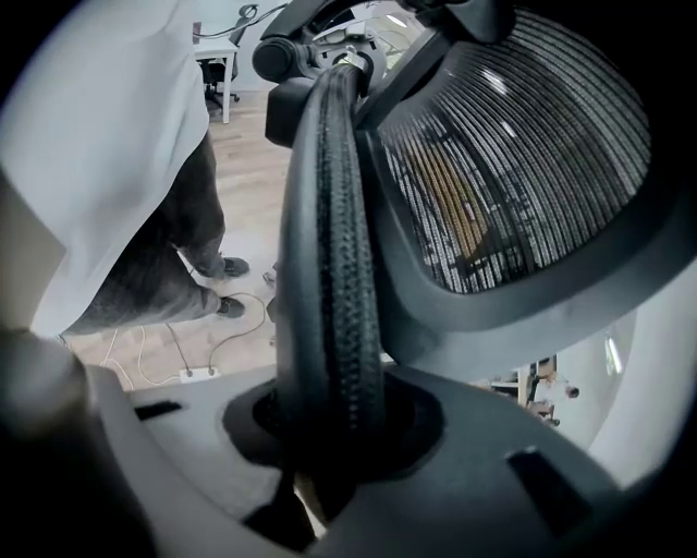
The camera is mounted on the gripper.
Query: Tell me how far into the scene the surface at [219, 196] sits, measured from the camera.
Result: 40.0 inches
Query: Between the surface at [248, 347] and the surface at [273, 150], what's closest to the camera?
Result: The surface at [248, 347]
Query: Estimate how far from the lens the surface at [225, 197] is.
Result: 40.8 inches
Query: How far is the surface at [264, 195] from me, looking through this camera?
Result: 46.3 inches
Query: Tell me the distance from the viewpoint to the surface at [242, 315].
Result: 36.4 inches
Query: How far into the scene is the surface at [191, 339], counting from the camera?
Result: 29.3 inches
